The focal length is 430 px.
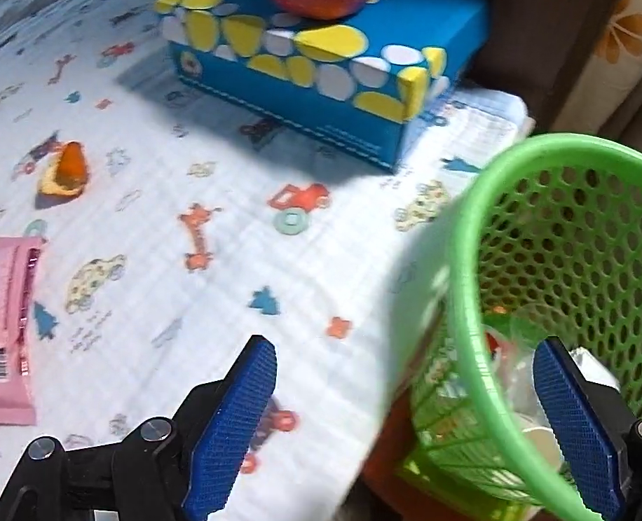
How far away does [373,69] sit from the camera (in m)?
0.224

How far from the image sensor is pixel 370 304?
24.1 cm

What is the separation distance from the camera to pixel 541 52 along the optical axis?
29.8 centimetres

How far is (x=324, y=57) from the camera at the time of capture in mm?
236

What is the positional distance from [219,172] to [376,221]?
0.117 metres

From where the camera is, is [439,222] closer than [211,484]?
No

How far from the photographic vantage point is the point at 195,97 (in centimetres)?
33.9

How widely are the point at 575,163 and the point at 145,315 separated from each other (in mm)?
299

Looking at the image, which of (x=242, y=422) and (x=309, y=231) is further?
(x=309, y=231)

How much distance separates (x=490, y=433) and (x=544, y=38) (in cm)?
30.8

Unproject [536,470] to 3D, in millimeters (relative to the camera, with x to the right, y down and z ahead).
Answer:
(82, 88, 144)

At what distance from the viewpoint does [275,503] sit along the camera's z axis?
187 millimetres

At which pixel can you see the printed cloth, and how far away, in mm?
(137,127), 320 mm

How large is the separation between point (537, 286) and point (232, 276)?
293 millimetres

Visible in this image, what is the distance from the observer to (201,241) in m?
0.266

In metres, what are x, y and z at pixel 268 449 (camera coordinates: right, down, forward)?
(-0.029, 0.094, 0.202)

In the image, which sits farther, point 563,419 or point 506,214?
point 506,214

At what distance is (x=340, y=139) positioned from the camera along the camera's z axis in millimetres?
296
